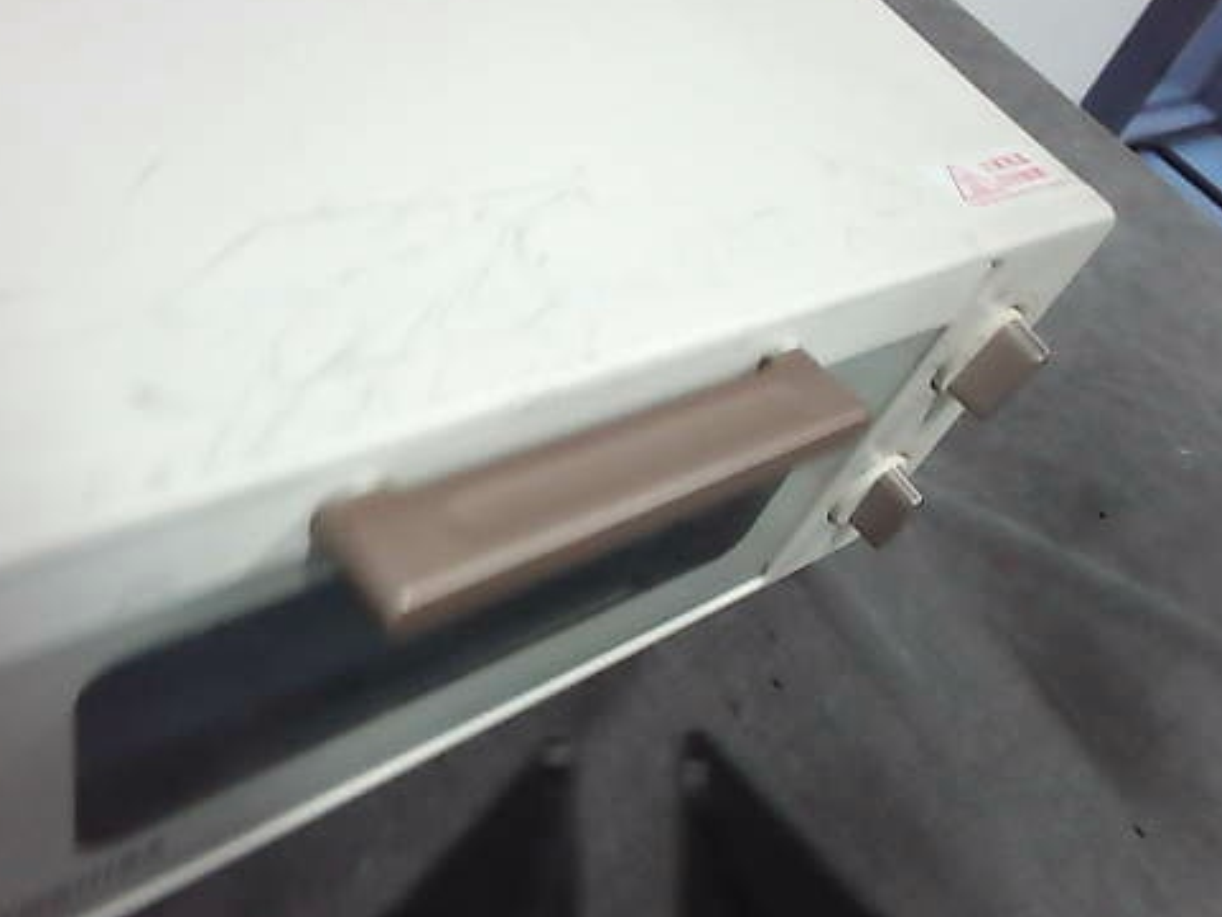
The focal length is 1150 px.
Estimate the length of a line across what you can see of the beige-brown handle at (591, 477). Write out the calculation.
Physical span ≈ 2.5 cm
Edge pixels: (577, 435), (614, 546)
Span in the image = √((614 − 577)² + (546 − 435)²) = 117 px
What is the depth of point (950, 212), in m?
0.33
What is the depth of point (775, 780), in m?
0.44
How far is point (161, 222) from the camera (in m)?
0.22
